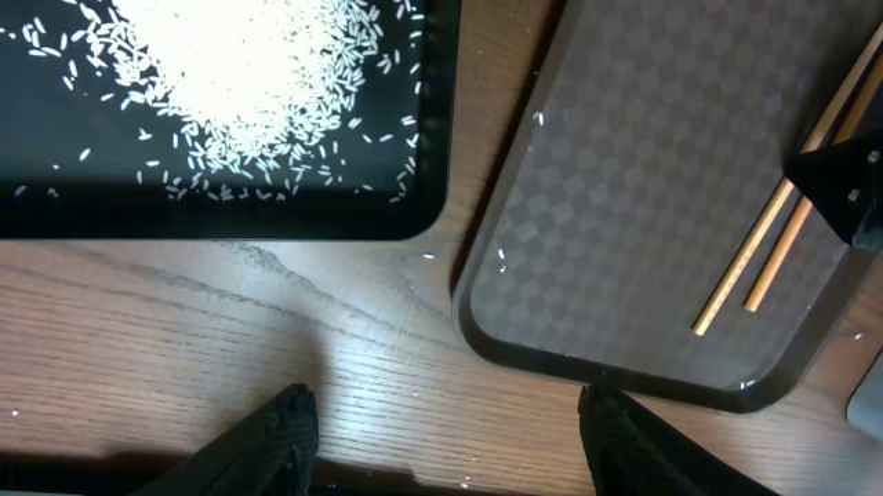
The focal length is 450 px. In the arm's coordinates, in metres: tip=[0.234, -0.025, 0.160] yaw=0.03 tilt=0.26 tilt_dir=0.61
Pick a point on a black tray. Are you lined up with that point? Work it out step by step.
Black tray: pixel (57, 123)
Spot straight below the gripper: (381, 229)
Offset right in the picture ≈ -0.147 m
Offset up in the picture ≈ 0.051 m
Picture right, in the arm's axes = (cos(yaw), sin(yaw)) = (cos(0.03), sin(0.03)) = (1.000, 0.030)
Picture up, in the arm's axes = (-sin(yaw), cos(yaw)) = (-0.030, 1.000)
Move = offset right × picture right + offset up × picture up = -0.147 × (1.000, 0.030) + 0.051 × (-0.030, 1.000) = (-0.149, 0.047) m
Target = tip + move = (0.234, -0.025) + (-0.149, 0.047) = (0.085, 0.022) m
Length of the move = √((-0.149)² + 0.047²) = 0.156 m
Lined up (within 0.02 m)? 0.156 ≥ 0.02, so no
